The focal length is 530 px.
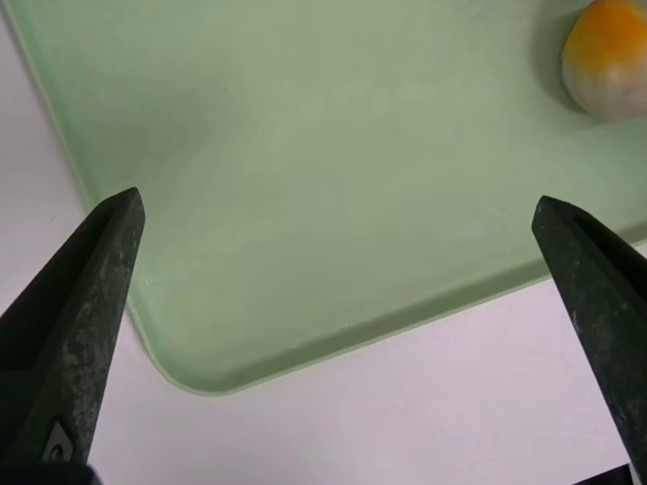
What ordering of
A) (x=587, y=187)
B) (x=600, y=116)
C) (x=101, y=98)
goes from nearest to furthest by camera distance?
(x=101, y=98)
(x=600, y=116)
(x=587, y=187)

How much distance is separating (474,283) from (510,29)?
134 mm

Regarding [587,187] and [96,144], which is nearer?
[96,144]

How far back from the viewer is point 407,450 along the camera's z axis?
0.311 metres

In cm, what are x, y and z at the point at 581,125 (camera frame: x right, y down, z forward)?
(13.8, -6.3, 28.8)

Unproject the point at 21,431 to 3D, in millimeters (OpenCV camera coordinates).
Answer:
(-38, 24, 65)

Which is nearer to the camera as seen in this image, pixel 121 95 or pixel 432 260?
pixel 121 95

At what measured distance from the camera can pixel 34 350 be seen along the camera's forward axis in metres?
0.078

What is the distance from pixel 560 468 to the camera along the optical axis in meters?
0.329

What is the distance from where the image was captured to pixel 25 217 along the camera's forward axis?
0.253 m

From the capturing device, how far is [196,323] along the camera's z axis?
0.276 metres

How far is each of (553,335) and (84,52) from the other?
292 mm

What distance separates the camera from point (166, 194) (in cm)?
26.0

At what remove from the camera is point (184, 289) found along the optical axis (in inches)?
10.66

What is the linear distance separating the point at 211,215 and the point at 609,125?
218 millimetres

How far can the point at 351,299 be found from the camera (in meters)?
0.286

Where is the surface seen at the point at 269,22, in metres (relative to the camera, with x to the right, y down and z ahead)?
(-0.026, -0.107, 0.252)

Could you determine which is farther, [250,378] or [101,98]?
[250,378]

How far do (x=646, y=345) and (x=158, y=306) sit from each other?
23.0cm

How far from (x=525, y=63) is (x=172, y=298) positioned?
220 millimetres

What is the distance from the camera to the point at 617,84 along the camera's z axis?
244mm

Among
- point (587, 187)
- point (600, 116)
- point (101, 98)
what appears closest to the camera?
point (101, 98)

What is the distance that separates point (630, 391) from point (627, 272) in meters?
0.021
